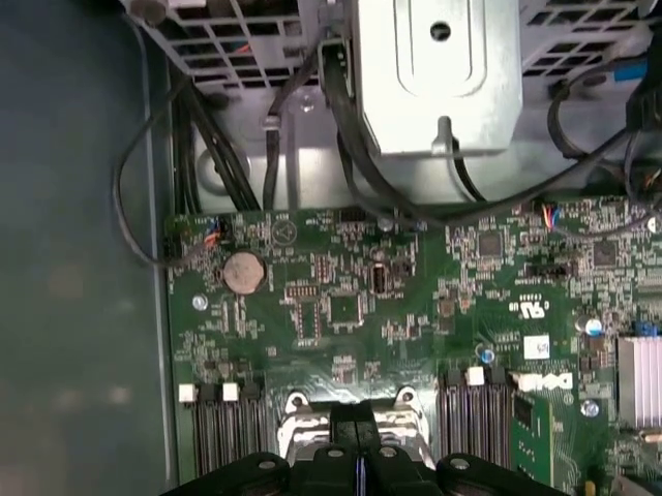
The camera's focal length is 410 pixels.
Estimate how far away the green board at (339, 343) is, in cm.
20.7
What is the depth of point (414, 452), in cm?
11.1
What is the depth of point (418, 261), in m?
0.205
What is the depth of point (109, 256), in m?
0.158
